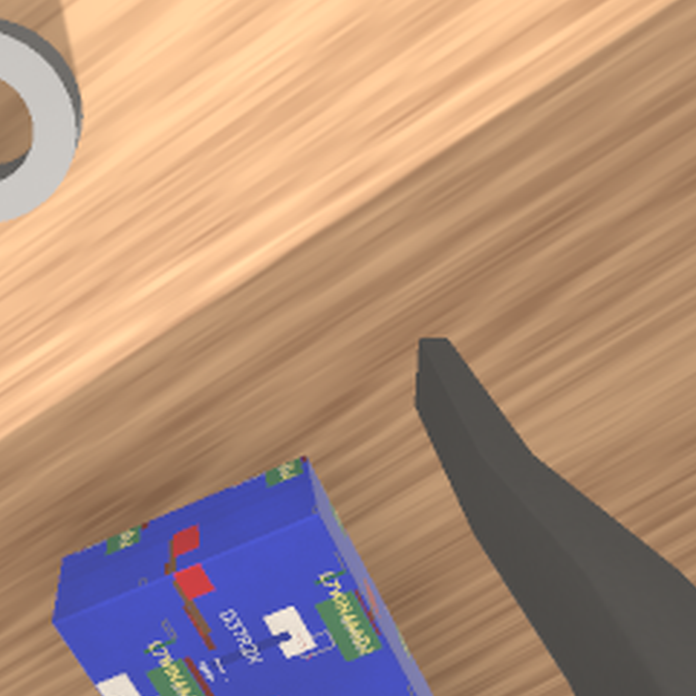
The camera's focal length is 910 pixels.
distance from camera to the box at pixel (x=258, y=654)? 0.313 m
Determine whether the spot at (x=223, y=220) is positioned at a distance of less than 0.1 m from the camera. no
What's the range from the camera to the spot at (x=472, y=290)? 0.298 m
